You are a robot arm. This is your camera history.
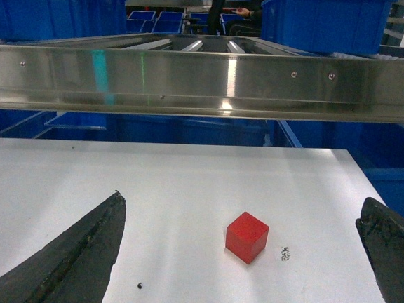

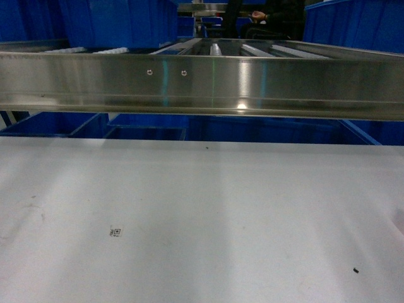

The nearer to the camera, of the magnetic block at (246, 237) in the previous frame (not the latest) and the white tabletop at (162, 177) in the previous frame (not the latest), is the magnetic block.
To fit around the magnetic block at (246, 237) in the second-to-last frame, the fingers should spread five centimetres.
